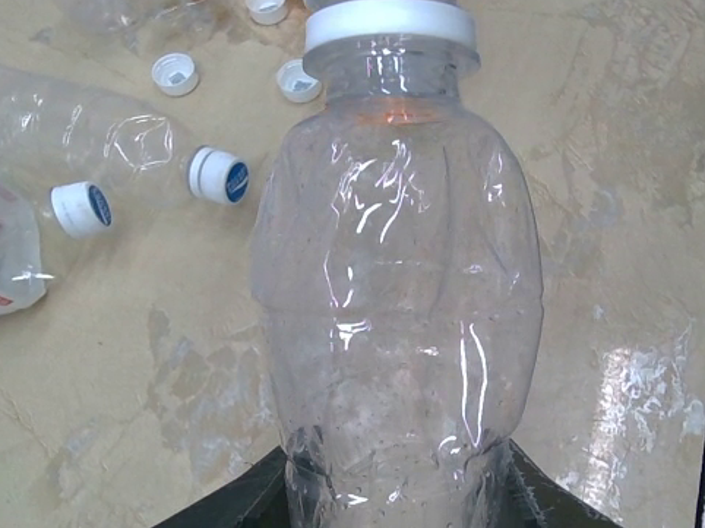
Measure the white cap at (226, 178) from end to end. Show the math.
Actual size ≈ 3.3 cm
Opposite edges: (191, 168), (248, 185)
Apparent size = √((248 - 191)² + (185 - 168)²) = 59 px
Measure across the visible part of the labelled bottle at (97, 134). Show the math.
Actual size ≈ 5.4 cm
Opposite edges: (85, 178), (110, 92)
Apparent size = √((110 - 85)² + (178 - 92)²) = 90 px
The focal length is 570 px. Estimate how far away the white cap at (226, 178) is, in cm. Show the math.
Distance = focal length × actual size / apparent size = 570 × 3.3 / 59 = 31.9 cm
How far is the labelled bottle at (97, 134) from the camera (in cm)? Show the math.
Distance = focal length × actual size / apparent size = 570 × 5.4 / 90 = 34.2 cm
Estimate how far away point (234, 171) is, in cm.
33.8
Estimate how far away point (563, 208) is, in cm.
36.9
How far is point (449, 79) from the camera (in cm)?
9.7
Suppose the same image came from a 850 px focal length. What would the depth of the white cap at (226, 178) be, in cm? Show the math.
Distance = focal length × actual size / apparent size = 850 × 3.3 / 59 = 47.5 cm
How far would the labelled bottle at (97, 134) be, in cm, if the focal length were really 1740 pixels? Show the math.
Distance = focal length × actual size / apparent size = 1740 × 5.4 / 90 = 104.4 cm
